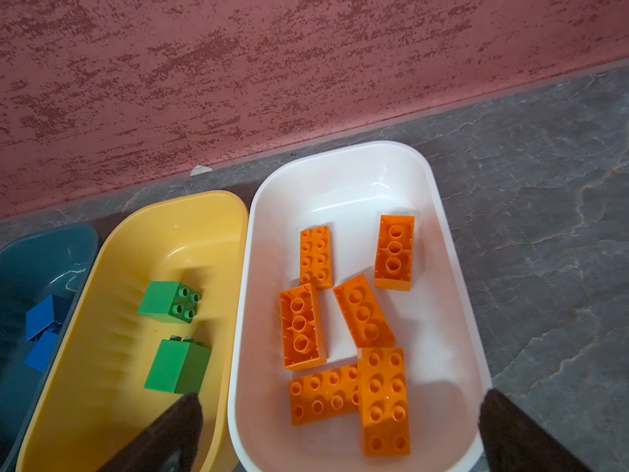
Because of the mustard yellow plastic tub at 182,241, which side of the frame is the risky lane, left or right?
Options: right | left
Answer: left
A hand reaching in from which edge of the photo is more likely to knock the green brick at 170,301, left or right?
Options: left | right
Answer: left
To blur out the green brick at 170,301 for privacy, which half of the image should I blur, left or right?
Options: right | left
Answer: left
